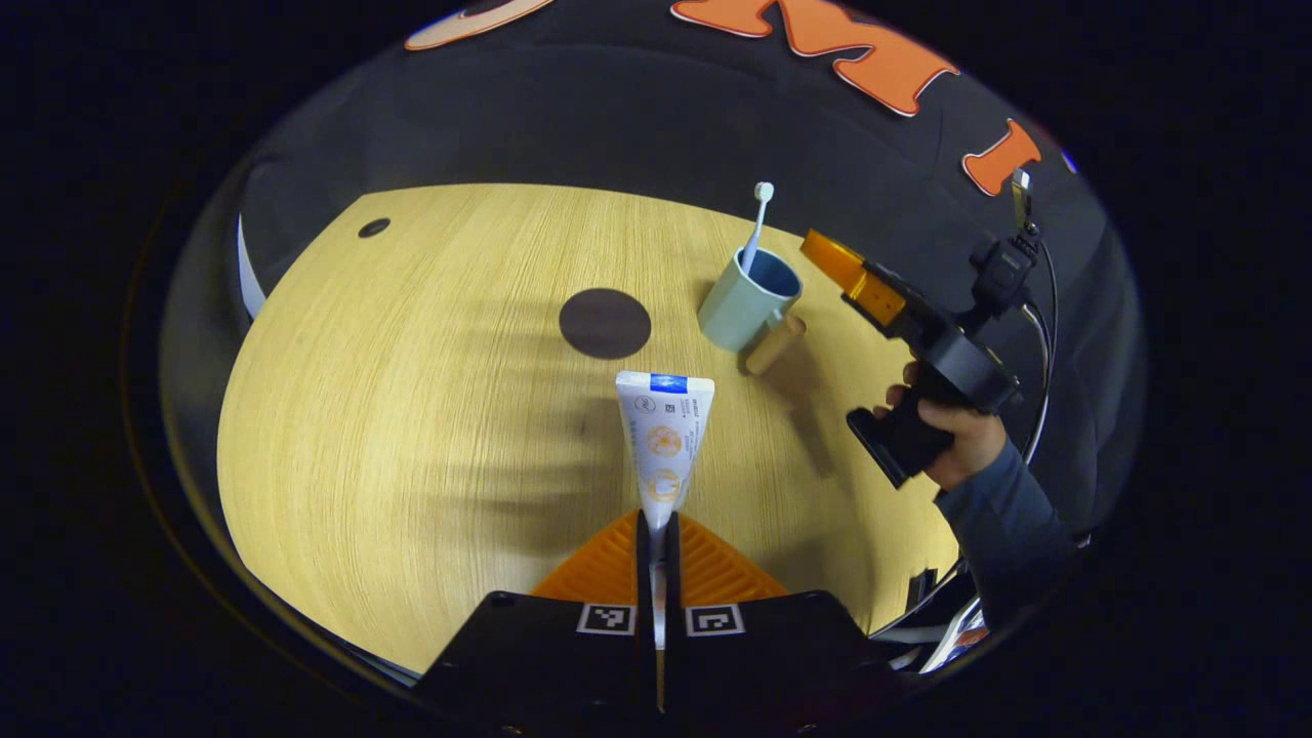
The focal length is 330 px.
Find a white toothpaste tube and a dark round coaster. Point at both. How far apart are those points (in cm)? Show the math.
White toothpaste tube: pixel (671, 434), depth ≈ 12.7 cm
Dark round coaster: pixel (603, 316), depth ≈ 33.5 cm
Difference in the image plane ≈ 11.6 cm
Depth difference = 33.5 - 12.7 = 20.8 cm
Total distance = sqrt(difference in the image plane^2 + depth difference^2) = sqrt(11.6^2 + 20.8^2) = 23.8 cm
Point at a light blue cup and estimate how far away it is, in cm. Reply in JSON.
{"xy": [749, 300], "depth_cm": 28.9}
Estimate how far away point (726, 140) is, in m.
0.375
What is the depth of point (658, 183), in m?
0.467
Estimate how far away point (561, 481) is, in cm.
23.9
